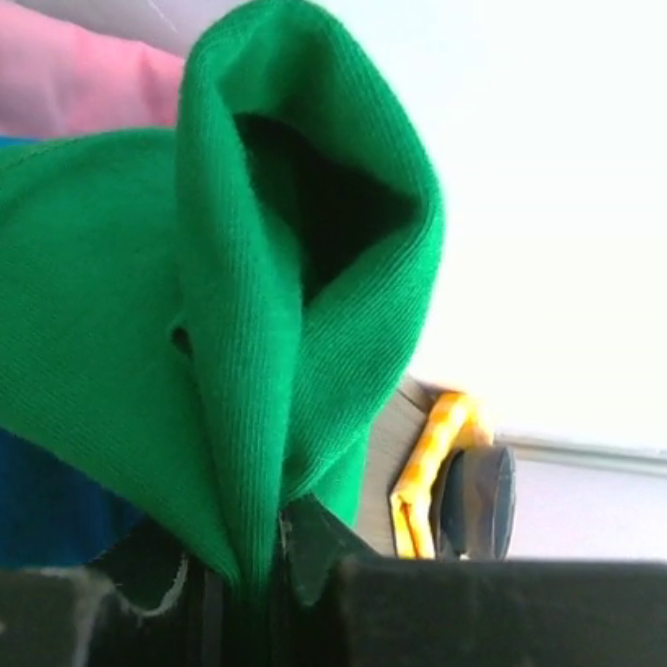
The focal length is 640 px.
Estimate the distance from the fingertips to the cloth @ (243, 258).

7 cm

